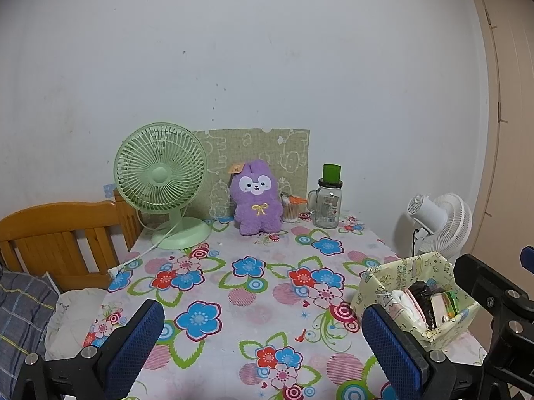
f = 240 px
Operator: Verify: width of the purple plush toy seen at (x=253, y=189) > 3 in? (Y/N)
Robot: Y
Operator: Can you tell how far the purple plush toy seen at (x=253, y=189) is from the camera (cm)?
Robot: 66.2 cm from the camera.
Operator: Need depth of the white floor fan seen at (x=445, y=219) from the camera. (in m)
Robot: The depth is 0.717 m.
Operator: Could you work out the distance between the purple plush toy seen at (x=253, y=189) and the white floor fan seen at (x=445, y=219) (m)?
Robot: Approximately 0.732 m.
